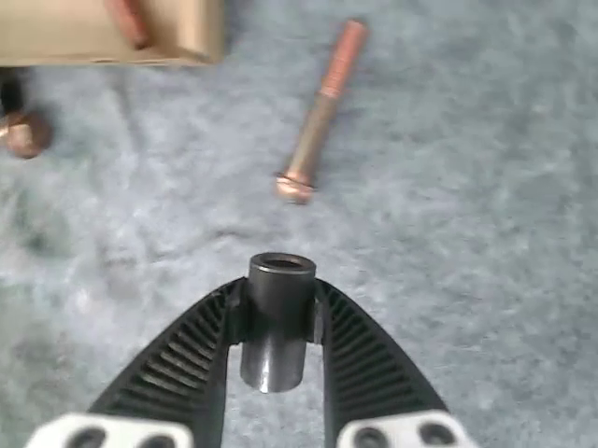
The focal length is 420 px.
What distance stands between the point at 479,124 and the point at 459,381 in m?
0.12

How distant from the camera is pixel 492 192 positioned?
178 mm

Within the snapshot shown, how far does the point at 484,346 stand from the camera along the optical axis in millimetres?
193

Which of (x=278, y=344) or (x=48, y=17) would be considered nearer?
(x=278, y=344)

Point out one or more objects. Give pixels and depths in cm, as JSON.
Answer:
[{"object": "copper bolt", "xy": [322, 112], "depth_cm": 17.8}, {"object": "black sleeve", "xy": [277, 327], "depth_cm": 11.5}]

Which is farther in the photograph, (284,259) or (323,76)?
(323,76)

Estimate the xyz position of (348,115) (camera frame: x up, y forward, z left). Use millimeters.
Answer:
(46, 178, -17)

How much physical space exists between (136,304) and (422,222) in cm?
14.3

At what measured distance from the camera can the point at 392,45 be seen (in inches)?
6.66

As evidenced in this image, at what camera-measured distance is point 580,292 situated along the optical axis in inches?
7.24

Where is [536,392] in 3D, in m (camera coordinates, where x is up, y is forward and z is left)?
(-0.079, 0.197, -0.107)

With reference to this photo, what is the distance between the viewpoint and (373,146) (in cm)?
18.0

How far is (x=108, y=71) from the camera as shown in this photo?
183mm

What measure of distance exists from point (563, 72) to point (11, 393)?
308 millimetres

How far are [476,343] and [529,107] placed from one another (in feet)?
0.34

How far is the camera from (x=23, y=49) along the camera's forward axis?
0.19m

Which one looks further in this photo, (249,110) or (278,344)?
(249,110)

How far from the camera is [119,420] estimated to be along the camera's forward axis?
7.6 centimetres
